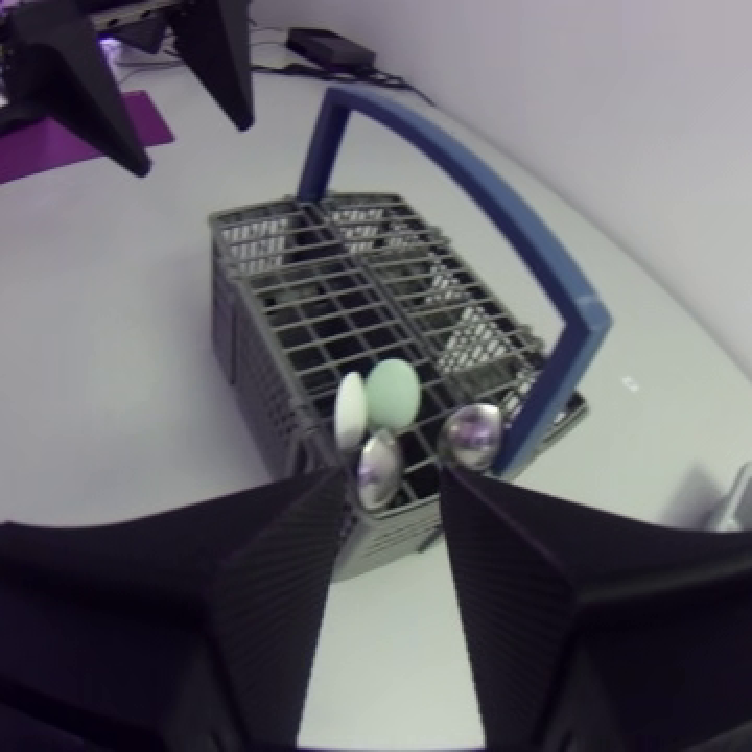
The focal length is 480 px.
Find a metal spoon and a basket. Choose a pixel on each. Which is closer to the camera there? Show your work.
Metal spoon: pixel (475, 425), depth ~ 20.8 cm
Basket: pixel (349, 291), depth ~ 26.0 cm
Compare the depths: 20.8 < 26.0
Answer: metal spoon
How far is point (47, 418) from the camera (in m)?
0.27
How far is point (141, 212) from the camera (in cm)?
44.3
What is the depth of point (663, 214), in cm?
62.7
